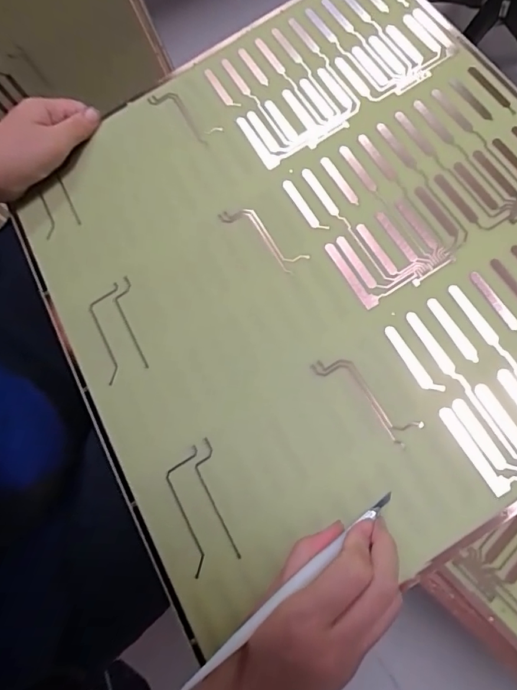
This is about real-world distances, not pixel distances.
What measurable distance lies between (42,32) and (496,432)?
0.85m

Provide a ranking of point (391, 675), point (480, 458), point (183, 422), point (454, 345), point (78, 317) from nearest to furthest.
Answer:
1. point (480, 458)
2. point (454, 345)
3. point (183, 422)
4. point (78, 317)
5. point (391, 675)

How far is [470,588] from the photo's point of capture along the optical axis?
0.28 metres

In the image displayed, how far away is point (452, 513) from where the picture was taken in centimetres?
27.5

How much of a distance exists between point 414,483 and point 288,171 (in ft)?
0.91

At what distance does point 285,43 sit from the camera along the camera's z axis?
0.44 meters

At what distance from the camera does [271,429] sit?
33.3 cm

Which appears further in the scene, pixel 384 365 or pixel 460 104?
pixel 460 104

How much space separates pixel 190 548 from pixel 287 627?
0.11 meters

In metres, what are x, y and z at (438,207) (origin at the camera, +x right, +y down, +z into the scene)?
(0.146, -0.110, 0.338)

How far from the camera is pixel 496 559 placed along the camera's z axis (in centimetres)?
27.8

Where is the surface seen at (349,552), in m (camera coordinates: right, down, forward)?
(0.054, 0.118, 0.251)

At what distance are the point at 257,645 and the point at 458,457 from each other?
0.16m

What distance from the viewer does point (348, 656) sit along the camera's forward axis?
23.7cm

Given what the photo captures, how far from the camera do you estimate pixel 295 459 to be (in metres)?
0.32

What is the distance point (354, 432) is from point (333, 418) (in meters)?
0.02

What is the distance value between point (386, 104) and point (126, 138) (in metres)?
0.25

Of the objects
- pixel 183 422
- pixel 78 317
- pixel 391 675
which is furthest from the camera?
pixel 391 675

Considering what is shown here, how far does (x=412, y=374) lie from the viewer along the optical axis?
30.7cm

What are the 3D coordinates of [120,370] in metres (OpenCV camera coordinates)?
(-0.100, 0.021, 0.392)

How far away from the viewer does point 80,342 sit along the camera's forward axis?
1.346 ft

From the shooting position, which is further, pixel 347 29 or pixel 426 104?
pixel 347 29

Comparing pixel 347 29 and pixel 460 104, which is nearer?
pixel 460 104
